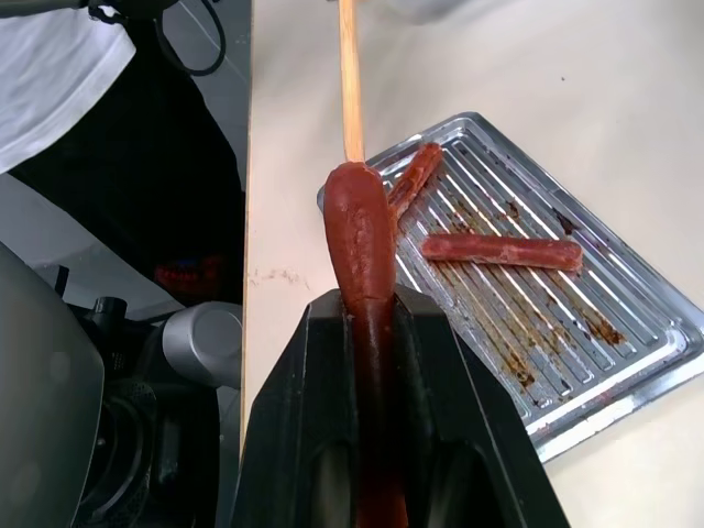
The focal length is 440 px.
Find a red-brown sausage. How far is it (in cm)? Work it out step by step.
Location: (460, 246)
Opposite edges: (423, 243), (582, 257)
Apparent size = √((582 - 423)² + (257 - 243)²) = 160 px
Physical size ≈ 8.8 cm
Depth = focal length × physical size / apparent size = 440 × 8.8 / 160 = 24.2 cm
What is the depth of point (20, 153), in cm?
48.1
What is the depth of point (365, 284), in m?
0.083
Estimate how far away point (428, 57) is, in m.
0.367
